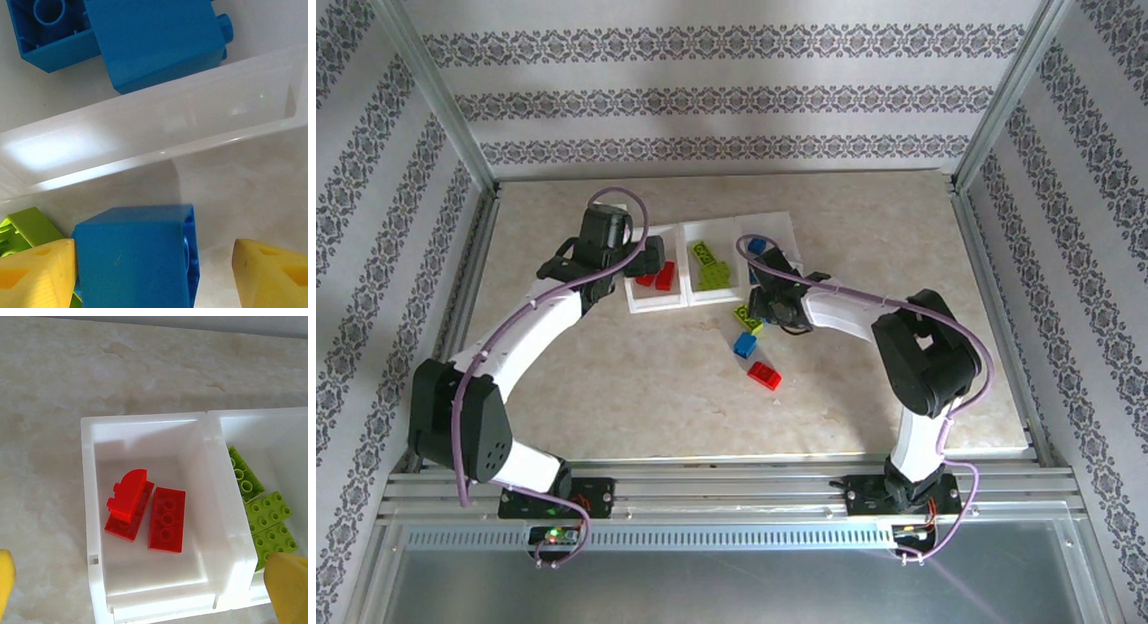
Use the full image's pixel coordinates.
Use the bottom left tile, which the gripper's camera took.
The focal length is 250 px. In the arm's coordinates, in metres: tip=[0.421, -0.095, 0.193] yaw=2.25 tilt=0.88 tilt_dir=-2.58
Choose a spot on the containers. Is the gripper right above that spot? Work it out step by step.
Containers: pixel (213, 477)
Going straight down, the gripper lands at: (114, 576)
Error right in the picture: about 0.080 m
Error up in the picture: about 0.080 m
Picture right, in the arm's axes = (cos(yaw), sin(yaw)) = (cos(2.25), sin(2.25)) = (-0.628, 0.778)
Picture up, in the arm's axes = (-sin(yaw), cos(yaw)) = (-0.778, -0.628)
Move = error right * picture right + error up * picture up = 0.080 * (-0.628, 0.778) + 0.080 * (-0.778, -0.628) = (-0.112, 0.012) m
Goal = tip + move = (0.421, -0.095) + (-0.112, 0.012) = (0.309, -0.083) m
Distance to move = sqrt((-0.112)^2 + 0.012^2) = 0.113 m
Lined up (within 0.02 m)? 0.113 >= 0.02, so no
